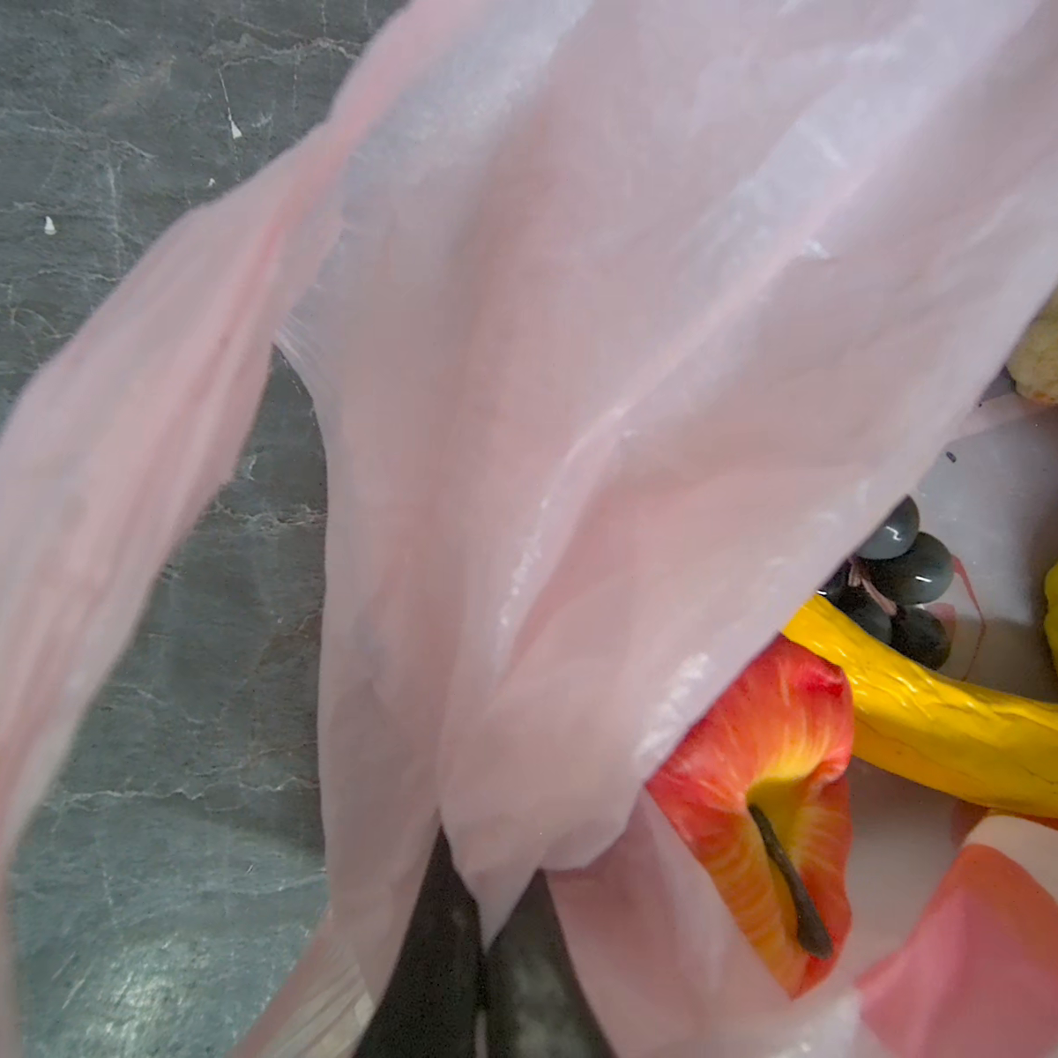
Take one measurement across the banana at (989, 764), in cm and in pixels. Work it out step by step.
Physical size: about 2.7 cm
Edge pixels: (975, 802), (1016, 696)
Size in the image = sqrt((1016 - 975)^2 + (802 - 696)^2) = 114 px
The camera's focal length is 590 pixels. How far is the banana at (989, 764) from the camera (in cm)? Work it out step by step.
Distance = focal length * physical size / size in the image = 590 * 2.7 / 114 = 14.0 cm
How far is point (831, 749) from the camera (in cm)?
10.6
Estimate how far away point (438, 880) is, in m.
0.073
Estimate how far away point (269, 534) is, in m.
0.149
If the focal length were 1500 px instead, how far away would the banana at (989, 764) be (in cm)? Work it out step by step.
Distance = focal length * physical size / size in the image = 1500 * 2.7 / 114 = 35.5 cm
